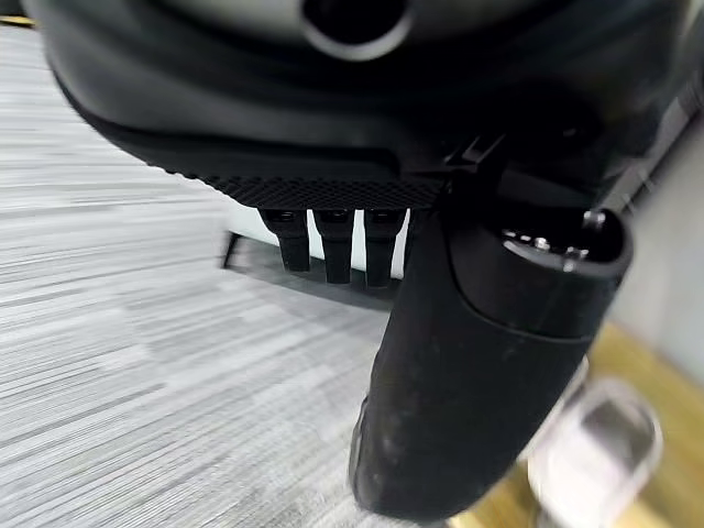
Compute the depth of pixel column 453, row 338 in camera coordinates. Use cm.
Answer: 6.0 centimetres from the camera.
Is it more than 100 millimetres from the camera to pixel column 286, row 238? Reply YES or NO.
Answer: YES.
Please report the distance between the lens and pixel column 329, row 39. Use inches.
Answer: That's 1.6 inches.
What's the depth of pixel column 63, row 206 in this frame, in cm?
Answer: Close to 83.2 centimetres.
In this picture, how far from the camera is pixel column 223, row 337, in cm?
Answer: Its depth is about 67.7 centimetres.
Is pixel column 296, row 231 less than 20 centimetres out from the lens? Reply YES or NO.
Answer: YES.
